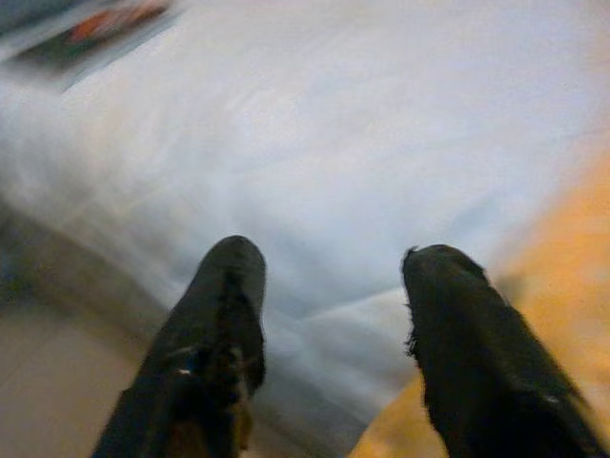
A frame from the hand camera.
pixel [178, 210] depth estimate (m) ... 0.303
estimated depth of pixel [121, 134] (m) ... 0.358
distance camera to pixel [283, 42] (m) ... 0.393
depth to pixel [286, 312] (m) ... 0.256
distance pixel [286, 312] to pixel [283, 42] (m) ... 0.280
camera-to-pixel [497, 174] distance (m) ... 0.223
